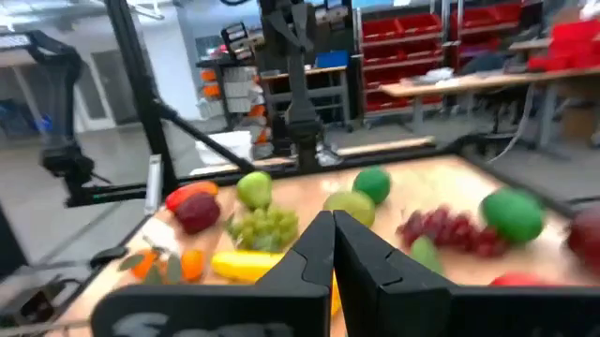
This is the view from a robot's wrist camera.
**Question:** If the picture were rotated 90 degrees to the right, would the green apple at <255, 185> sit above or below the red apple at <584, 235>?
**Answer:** above

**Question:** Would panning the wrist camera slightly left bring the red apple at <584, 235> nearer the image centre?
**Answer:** no

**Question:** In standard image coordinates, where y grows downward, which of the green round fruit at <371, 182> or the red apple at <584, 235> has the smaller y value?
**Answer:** the green round fruit

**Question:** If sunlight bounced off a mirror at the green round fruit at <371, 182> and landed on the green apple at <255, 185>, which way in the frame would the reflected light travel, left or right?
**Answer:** left

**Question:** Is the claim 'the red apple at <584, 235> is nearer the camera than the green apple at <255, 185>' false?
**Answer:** no

